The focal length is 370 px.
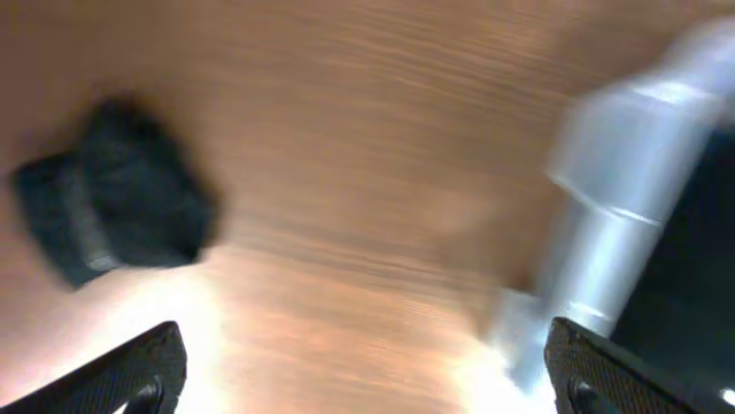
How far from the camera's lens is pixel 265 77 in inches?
11.85

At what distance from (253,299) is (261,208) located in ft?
0.287

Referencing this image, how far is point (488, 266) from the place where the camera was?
0.325 meters

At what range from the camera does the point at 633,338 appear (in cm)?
33.0

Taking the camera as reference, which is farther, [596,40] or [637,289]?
[637,289]

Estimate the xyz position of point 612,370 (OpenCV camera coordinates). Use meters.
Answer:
(0.046, 0.031, 0.070)

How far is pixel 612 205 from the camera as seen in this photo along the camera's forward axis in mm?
303

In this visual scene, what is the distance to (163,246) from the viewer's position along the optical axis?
0.986 feet

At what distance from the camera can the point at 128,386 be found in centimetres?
7.4

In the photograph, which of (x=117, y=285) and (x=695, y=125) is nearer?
(x=695, y=125)

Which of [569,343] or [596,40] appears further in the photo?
[596,40]

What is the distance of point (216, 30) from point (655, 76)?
13.48 inches

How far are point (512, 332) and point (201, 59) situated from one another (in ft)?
1.166

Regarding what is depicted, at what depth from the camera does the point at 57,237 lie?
11.67 inches

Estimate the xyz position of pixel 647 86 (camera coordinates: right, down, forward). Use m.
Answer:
(0.213, -0.093, 0.281)

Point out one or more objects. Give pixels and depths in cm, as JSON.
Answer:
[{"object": "white arm link", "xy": [616, 230], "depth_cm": 30.8}]

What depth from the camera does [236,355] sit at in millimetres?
360

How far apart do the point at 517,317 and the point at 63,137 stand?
429 mm
